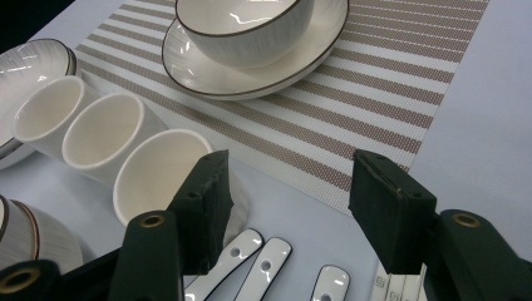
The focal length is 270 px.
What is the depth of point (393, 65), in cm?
22.9
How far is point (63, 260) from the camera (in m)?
0.165
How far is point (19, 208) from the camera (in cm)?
16.5
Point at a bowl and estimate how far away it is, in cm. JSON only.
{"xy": [245, 33], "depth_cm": 18.5}
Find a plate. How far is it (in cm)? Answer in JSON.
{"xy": [216, 82], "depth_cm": 26.2}
